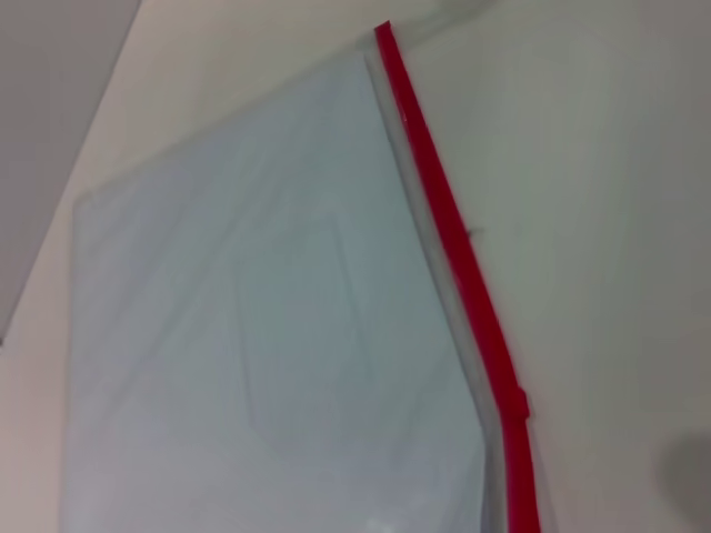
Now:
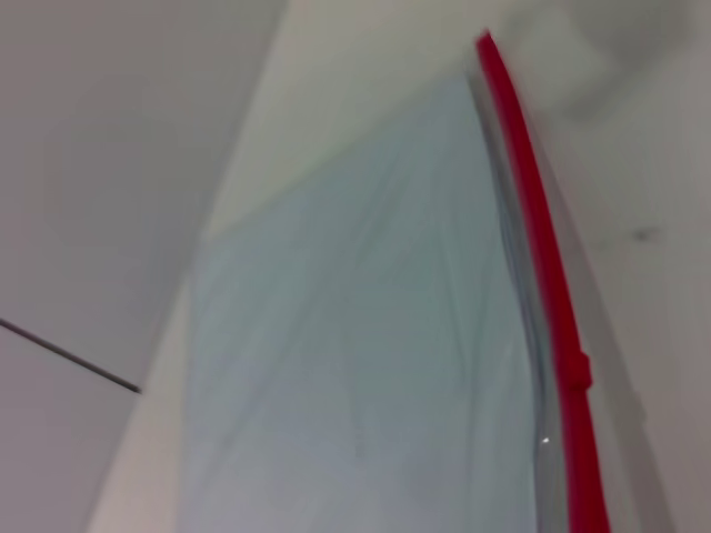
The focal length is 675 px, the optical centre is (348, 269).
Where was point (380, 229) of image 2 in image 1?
[254, 198]
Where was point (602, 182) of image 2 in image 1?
[448, 181]
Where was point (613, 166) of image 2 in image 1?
[458, 166]
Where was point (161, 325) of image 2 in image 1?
[28, 272]
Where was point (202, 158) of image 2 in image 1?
[71, 98]
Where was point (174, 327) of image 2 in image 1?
[43, 273]
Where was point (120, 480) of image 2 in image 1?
out of view
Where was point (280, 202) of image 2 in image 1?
[154, 156]
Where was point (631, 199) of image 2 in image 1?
[469, 199]
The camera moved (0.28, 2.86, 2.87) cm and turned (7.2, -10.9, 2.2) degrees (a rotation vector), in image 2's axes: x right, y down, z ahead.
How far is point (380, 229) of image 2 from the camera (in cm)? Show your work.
Match in image 1: (254, 198)
Lens distortion: small
Corrected for the turn = (254, 198) rotated by (-7.2, 10.9, -2.2) degrees = (382, 285)
Shift in y = 285 - 229 = 56 px
Pixels from centre = 285 - 269 = 16 px
Depth = (focal length * move down - pixels from centre * move ahead) / shift = (675 * 2.86 - 16 * 2.87) / 56 = (1930.5 - 45.92) / 56 = 1884.58 / 56 = 33.7 cm
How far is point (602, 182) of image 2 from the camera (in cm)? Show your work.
Match in image 1: (448, 181)
Lens distortion: small
Corrected for the turn = (448, 181) rotated by (-7.2, 10.9, -2.2) degrees = (581, 258)
Shift in y = 258 - 182 = 76 px
Pixels from centre = 258 - 269 = -11 px
Depth = (focal length * move down - pixels from centre * move ahead) / shift = (675 * 2.86 - (-11) * 2.87) / 76 = (1930.5 - (-31.57)) / 76 = 1962.07 / 76 = 25.8 cm
